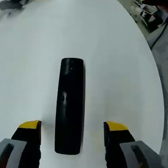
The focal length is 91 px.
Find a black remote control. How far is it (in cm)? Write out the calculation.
Position in the image: (69, 105)
Endpoints: (56, 105), (84, 106)
Span in the image = √((84 - 56)² + (106 - 105)²) = 28 px
Actual span ≈ 3.9 cm
Depth = focal length × actual span / span in the image = 91 × 3.9 / 28 = 12.7 cm
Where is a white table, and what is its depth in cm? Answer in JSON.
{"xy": [9, 77], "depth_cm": 14.9}
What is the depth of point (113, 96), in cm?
14.2
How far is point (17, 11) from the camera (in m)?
0.25
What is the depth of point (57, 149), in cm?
10.0
